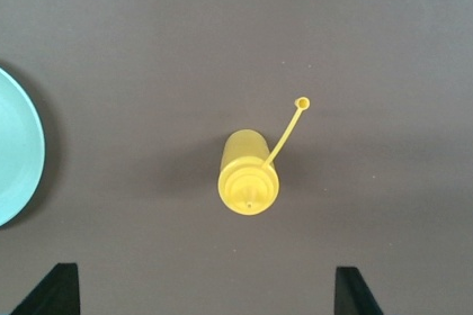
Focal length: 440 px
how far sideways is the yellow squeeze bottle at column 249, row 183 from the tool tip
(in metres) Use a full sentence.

Compared with the fingertips, the yellow squeeze bottle at column 249, row 183 sits off to the side by 0.019 m to the right.

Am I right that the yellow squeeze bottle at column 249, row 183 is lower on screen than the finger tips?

No.

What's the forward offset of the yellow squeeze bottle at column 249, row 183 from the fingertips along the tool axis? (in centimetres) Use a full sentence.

Along where the gripper points, the separation between its tips and the yellow squeeze bottle at column 249, row 183 is 16.4 cm.

